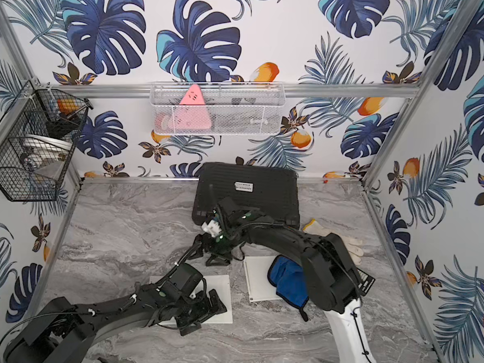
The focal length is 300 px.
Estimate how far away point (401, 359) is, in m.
0.822
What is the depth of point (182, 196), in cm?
118.8
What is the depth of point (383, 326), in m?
0.874
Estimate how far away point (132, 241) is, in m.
1.055
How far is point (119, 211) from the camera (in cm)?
114.4
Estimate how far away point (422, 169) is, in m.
0.954
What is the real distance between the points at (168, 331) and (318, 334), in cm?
42.7
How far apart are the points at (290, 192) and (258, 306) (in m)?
0.435
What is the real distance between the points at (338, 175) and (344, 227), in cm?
28.2
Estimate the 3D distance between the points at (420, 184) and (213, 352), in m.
0.823
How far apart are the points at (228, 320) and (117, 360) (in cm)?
32.0
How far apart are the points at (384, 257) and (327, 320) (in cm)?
53.7
